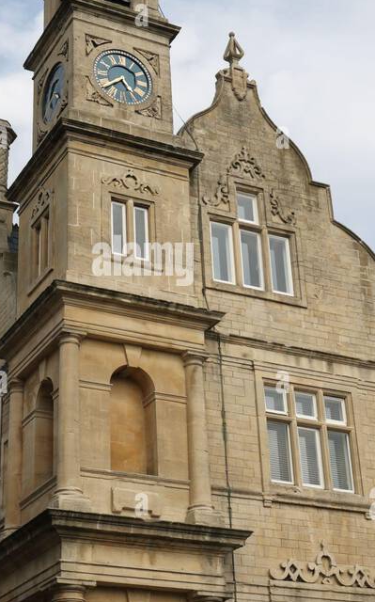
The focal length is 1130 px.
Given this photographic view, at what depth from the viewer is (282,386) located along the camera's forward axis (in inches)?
930

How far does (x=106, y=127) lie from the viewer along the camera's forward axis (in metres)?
23.0

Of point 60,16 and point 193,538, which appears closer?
point 193,538

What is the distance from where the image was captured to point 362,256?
2629 centimetres

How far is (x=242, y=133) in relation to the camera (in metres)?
25.9

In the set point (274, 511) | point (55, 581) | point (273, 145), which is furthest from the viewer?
point (273, 145)

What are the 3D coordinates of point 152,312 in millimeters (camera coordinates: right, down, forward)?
(-668, 224, 21646)

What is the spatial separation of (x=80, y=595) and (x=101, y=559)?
2.39ft

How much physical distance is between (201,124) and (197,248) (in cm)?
325

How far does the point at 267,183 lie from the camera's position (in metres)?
25.7

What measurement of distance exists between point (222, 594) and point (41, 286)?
720cm

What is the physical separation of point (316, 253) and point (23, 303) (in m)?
6.68

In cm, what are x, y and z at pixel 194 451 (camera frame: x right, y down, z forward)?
(12, 279, 2103)

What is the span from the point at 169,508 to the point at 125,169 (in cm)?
709

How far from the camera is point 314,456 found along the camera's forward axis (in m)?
23.5

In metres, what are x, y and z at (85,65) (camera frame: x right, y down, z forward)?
(-2.17, -5.03, 24.11)

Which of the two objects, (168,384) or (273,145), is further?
(273,145)

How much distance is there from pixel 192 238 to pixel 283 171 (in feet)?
12.0

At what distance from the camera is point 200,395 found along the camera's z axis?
2165 centimetres

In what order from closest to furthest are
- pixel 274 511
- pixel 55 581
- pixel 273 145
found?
pixel 55 581 → pixel 274 511 → pixel 273 145

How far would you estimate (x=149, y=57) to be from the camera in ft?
82.4

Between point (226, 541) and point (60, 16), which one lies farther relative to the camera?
point (60, 16)

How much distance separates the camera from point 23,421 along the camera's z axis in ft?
74.1
